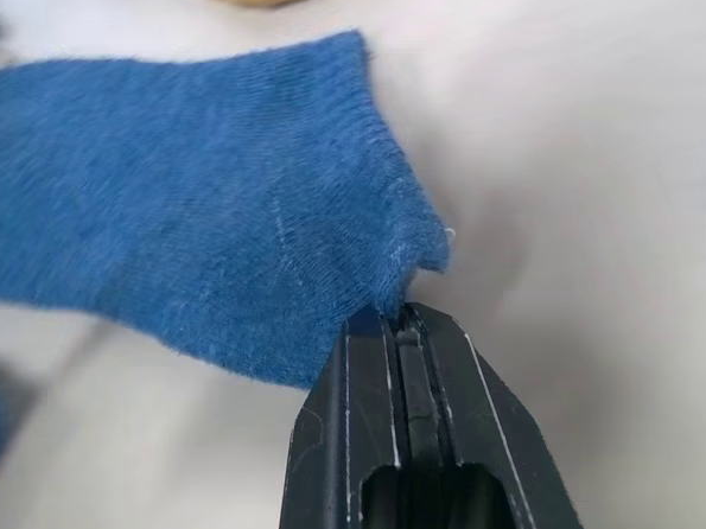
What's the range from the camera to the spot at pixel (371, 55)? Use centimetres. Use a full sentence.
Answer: The distance from the camera to the spot at pixel (371, 55) is 13.5 cm.
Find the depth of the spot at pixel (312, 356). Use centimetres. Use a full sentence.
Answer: From where the picture was taken, the spot at pixel (312, 356) is about 9.6 cm away.
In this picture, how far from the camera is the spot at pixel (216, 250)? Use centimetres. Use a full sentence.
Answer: Looking through the camera, the spot at pixel (216, 250) is about 11.1 cm away.
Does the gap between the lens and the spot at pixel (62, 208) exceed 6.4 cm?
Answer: yes
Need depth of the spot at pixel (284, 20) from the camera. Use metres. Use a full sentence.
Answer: The camera is separated from the spot at pixel (284, 20) by 0.150 m.
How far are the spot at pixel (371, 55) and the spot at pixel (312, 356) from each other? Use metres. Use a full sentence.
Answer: The estimated distance from the spot at pixel (312, 356) to the spot at pixel (371, 55) is 0.090 m.
